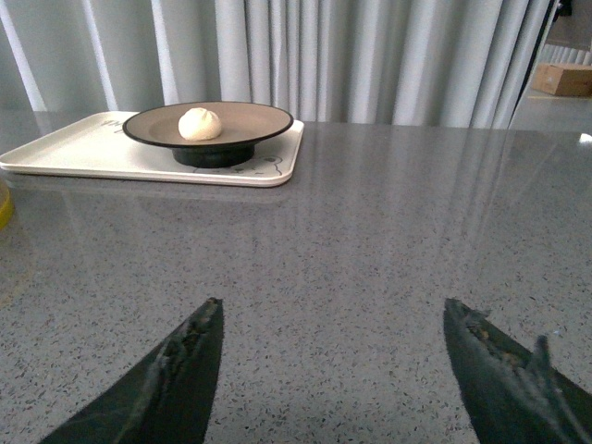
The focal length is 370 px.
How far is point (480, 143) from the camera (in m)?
0.610
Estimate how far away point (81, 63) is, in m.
0.716
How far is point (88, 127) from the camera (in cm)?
64.6
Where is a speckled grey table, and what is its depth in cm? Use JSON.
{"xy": [370, 232], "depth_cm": 35.8}
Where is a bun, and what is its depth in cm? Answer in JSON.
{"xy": [201, 123], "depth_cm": 49.6}
